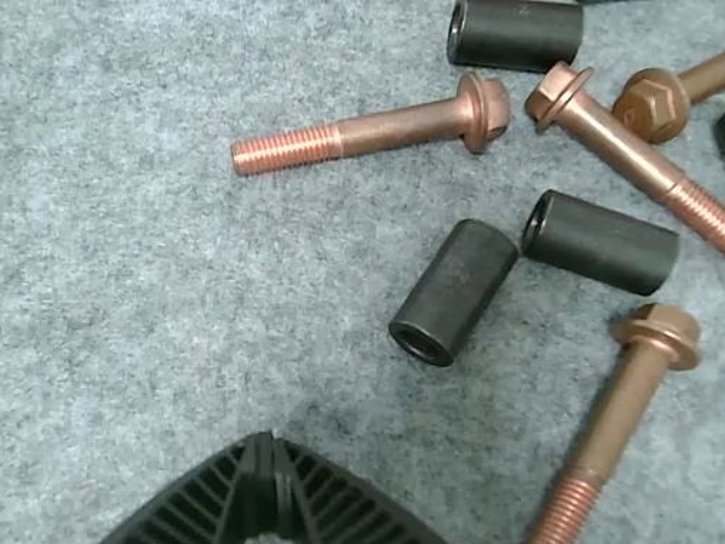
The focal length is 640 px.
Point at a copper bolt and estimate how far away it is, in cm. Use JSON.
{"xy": [660, 336], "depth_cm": 15.4}
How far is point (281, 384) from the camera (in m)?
0.162
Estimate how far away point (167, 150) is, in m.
0.180
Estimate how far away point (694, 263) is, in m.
0.176
